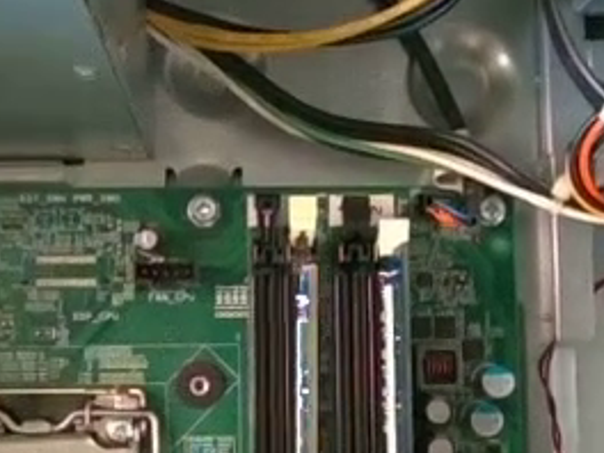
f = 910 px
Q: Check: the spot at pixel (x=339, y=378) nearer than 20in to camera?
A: yes
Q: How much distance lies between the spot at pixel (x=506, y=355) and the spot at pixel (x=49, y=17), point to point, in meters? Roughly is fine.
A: 0.14m
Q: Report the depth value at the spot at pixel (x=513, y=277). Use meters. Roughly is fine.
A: 0.23m
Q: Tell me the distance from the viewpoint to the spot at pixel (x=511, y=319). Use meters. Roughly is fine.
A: 0.23m
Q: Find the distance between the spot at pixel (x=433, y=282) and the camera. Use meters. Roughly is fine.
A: 0.23m
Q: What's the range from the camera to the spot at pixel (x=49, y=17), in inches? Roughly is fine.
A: 5in
